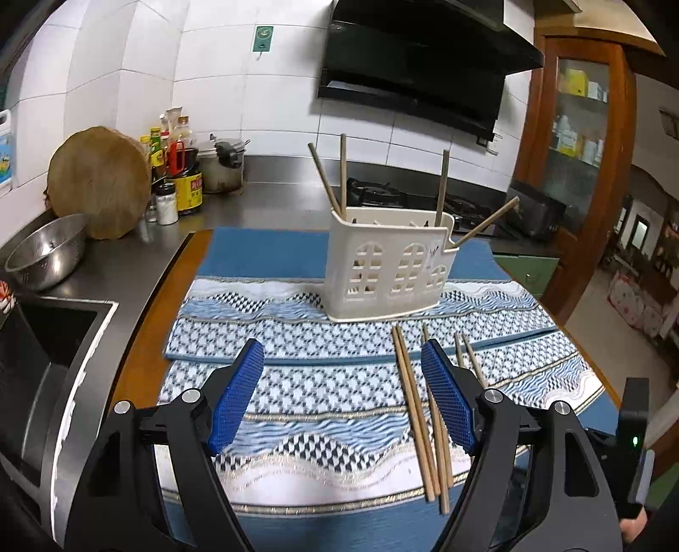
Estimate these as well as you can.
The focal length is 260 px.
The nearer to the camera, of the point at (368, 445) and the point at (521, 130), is the point at (368, 445).
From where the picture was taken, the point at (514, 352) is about 33.6 centimeters away.
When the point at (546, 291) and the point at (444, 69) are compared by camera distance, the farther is the point at (546, 291).
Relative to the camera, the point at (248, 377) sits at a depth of 9.4 centimeters.
